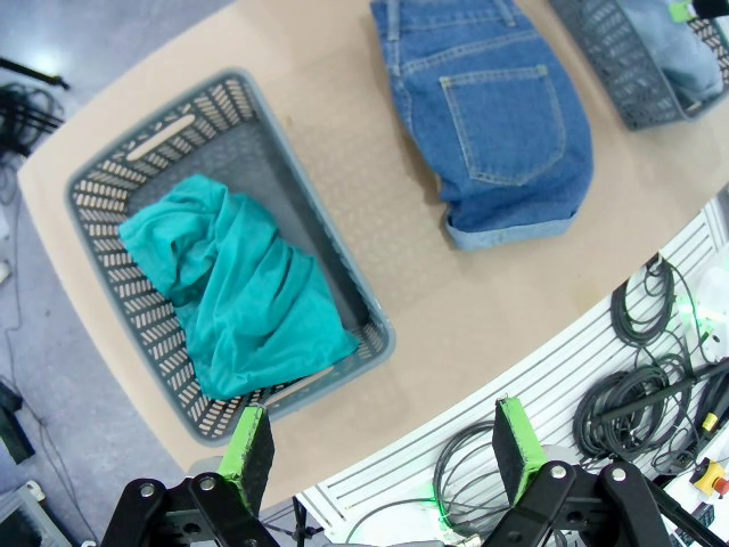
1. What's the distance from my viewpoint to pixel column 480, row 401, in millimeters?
I'd say 658 millimeters.
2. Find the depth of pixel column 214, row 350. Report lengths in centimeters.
I'd say 39.3 centimeters.
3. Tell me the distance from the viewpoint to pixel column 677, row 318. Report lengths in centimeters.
Somewhere near 68.9 centimeters.
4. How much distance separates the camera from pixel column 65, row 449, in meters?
It's about 1.279 meters away.
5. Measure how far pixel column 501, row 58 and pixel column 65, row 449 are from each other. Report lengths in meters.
Around 1.887 meters, point to point.
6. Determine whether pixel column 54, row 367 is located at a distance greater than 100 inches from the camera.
No
